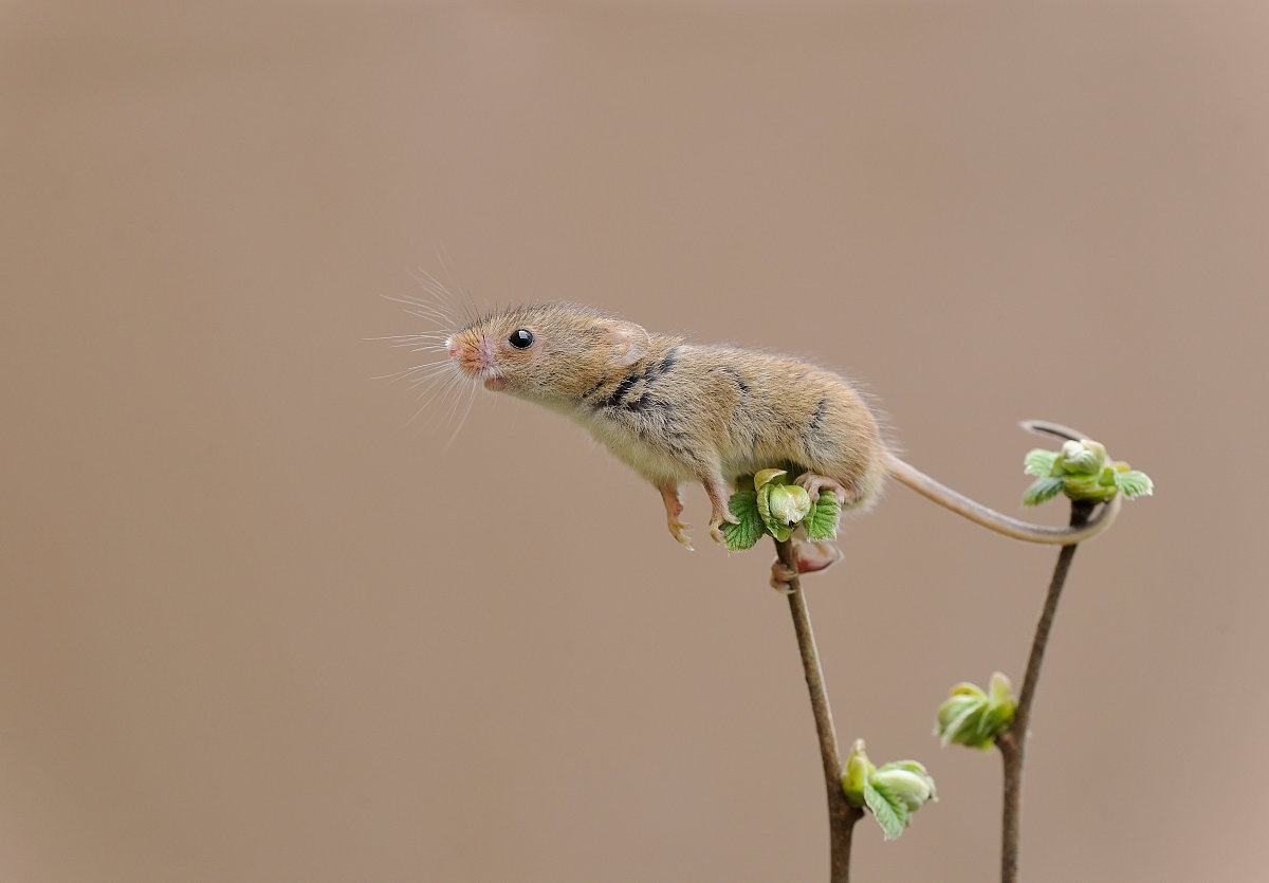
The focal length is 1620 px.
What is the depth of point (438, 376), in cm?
22.1
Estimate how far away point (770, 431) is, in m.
0.217
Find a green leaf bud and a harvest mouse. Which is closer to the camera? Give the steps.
Green leaf bud: at (976, 713), depth ≈ 19.6 cm
Harvest mouse: at (706, 415), depth ≈ 21.6 cm
Comparison: 19.6 < 21.6
Answer: green leaf bud
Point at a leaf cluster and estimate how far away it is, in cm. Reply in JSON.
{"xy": [1081, 475], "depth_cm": 18.9}
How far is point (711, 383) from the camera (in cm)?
21.9
